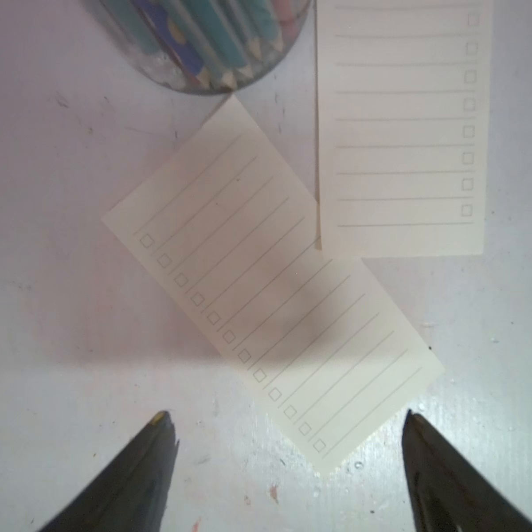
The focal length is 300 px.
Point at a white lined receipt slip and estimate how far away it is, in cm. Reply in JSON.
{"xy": [329, 355], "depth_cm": 12.9}
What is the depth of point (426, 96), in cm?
12.2
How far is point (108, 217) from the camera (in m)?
0.122
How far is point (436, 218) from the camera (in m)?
0.126
